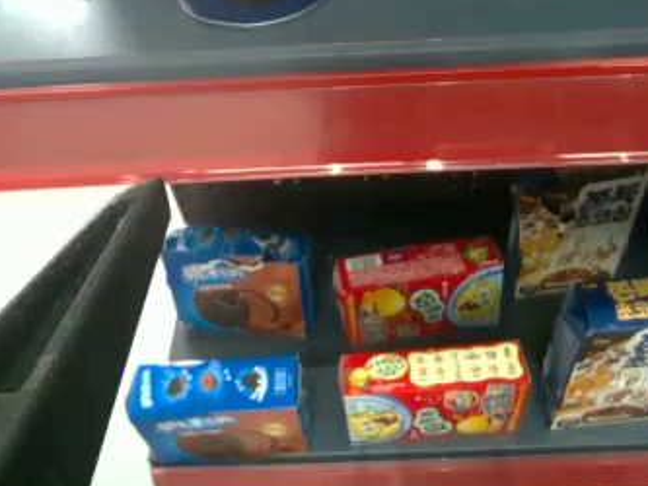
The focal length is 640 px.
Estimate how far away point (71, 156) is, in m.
0.257
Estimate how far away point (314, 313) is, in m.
0.641
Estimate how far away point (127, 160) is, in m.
0.258
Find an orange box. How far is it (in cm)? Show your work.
Location: (423, 393)
Edge pixels: (344, 399), (530, 384)
Apparent size = √((530 − 344)² + (399 − 384)²) = 187 px
Physical size ≈ 15.0 cm
Distance = focal length × physical size ÷ apparent size = 640 × 15.0 ÷ 187 = 51.3 cm
